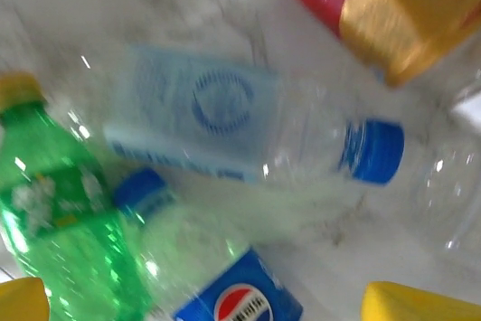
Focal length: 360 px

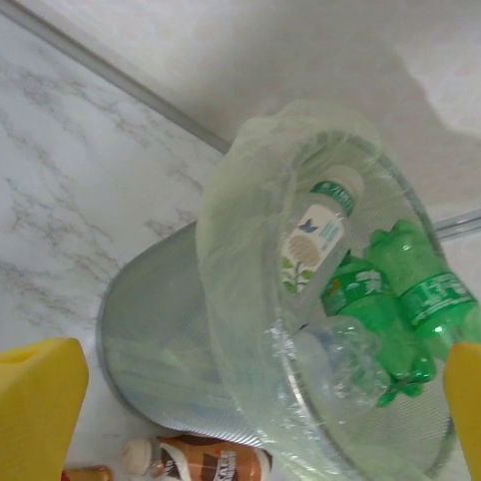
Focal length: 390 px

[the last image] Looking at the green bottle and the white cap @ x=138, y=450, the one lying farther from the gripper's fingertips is the white cap.
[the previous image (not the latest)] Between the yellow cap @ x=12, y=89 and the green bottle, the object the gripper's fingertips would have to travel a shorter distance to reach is the green bottle.
